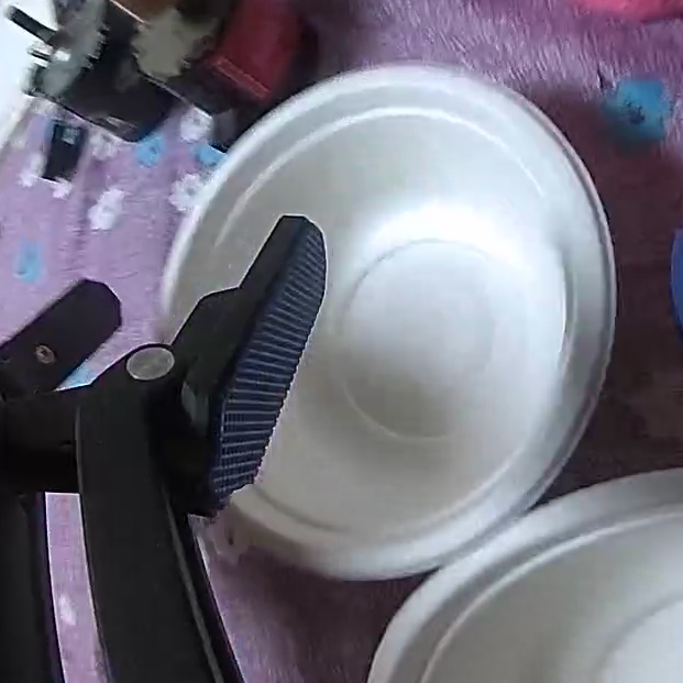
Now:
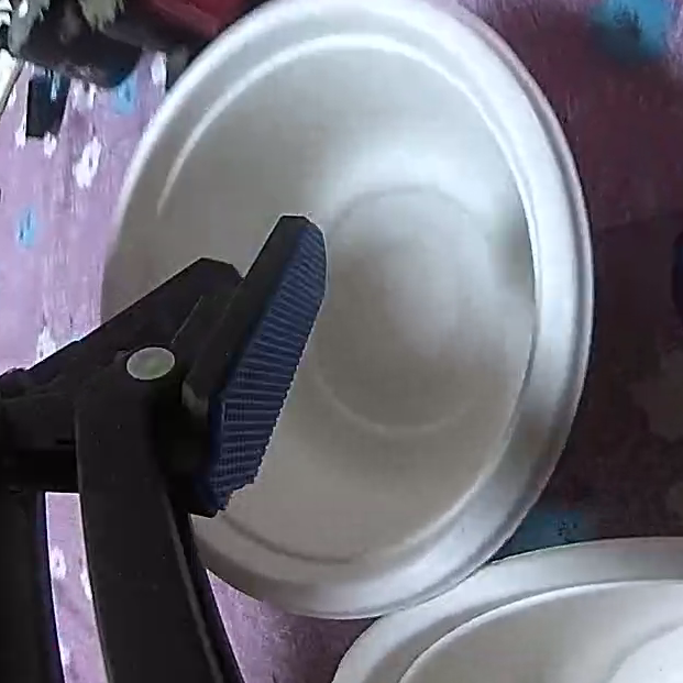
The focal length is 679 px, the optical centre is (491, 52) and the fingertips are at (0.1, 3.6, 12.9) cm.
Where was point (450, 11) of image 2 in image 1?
[500, 91]
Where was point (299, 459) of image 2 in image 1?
[335, 462]
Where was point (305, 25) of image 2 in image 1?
[367, 97]
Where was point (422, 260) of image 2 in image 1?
[452, 296]
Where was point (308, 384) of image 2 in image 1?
[337, 399]
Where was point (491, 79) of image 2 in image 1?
[531, 148]
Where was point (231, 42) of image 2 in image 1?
[295, 108]
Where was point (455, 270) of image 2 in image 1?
[482, 304]
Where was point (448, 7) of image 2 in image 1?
[497, 88]
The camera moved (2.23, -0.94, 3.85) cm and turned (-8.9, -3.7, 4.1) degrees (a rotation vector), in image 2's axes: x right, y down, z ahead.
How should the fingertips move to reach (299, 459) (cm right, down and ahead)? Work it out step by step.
In image 1: (335, 462)
Lens distortion: significant, but it mostly cancels in the depth
Corrected for the turn = (335, 462) rotated by (8.9, 3.7, -4.1) degrees = (414, 333)
Shift in y = 333 - 459 = -126 px
Pixels from centre = 333 - 52 = 281 px
Depth = (focal length * move down - pixels from centre * move ahead) / shift = (679 * (-0.94) - 281 * 3.85) / (-126) = (-638.26 - 1081.85) / (-126) = -1720.11 / (-126) = 13.7 cm
Right of the camera ~ -4.6 cm
Down from the camera ~ 9.8 cm
Offset = (right, down, depth) - fingertips = (-4.6, 9.8, 13.7) - (0.1, 3.6, 12.9) = (-4.7, 6.2, 0.8) cm
Would closing now pinch that exact spot? no
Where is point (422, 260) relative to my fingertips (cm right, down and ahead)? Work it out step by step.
In image 1: (452, 296)
Lens distortion: small
Corrected for the turn = (452, 296) rotated by (8.9, 3.7, -4.1) degrees = (510, 183)
Shift in x = 510 - 422 = 88 px
Pixels from centre = 510 - 491 = 19 px
Depth = (focal length * move right - pixels from centre * move ahead) / shift = (679 * 2.23 - 19 * 3.85) / 88 = (1514.17 - 73.15) / 88 = 1441.02 / 88 = 16.4 cm
Right of the camera ~ -1.7 cm
Down from the camera ~ 5.2 cm
Offset = (right, down, depth) - fingertips = (-1.7, 5.2, 16.4) - (0.1, 3.6, 12.9) = (-1.8, 1.6, 3.5) cm
Would closing now pinch that exact spot? no
